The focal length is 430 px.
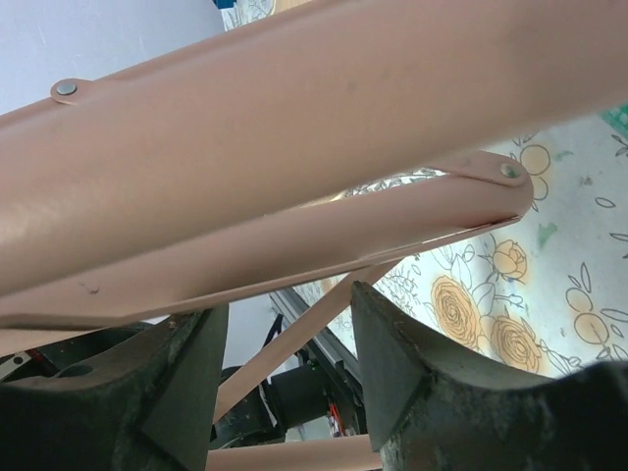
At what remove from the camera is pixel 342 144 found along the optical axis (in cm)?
7.6

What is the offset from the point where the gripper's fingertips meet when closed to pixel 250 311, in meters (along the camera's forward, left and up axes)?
(0.624, 0.108, -0.120)

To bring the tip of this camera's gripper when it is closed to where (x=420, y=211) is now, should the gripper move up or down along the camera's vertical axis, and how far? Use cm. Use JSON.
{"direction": "up", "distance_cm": 2.7}

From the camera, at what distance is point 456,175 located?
0.405 ft

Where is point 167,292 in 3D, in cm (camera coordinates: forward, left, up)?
(11.3, 4.0, -1.6)

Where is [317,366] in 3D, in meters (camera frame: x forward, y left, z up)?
(0.498, -0.003, -0.154)

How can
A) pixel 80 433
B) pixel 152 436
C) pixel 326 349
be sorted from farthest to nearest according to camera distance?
pixel 326 349, pixel 152 436, pixel 80 433

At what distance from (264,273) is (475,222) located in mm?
62

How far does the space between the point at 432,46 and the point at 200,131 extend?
0.043m

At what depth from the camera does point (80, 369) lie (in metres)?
0.075

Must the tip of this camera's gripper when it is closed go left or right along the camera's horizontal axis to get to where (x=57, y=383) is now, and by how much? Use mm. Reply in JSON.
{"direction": "left", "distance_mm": 30}

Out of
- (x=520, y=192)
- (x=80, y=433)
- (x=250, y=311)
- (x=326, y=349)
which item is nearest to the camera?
(x=80, y=433)

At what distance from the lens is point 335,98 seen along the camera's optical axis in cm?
7.5

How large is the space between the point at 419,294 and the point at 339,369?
241mm

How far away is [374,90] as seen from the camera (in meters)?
0.074

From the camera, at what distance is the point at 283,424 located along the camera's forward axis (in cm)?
46.6

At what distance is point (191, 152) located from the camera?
0.251ft

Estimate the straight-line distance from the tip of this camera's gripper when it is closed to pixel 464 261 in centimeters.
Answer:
9.9

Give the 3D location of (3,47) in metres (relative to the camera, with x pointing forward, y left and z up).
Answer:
(0.572, 0.438, 0.265)

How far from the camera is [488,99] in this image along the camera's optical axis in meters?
0.074

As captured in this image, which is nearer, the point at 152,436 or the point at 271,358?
the point at 152,436

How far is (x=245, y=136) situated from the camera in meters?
0.076

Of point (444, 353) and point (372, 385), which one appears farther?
point (372, 385)

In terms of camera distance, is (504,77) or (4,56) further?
(4,56)

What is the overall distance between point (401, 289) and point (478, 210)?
0.520 ft
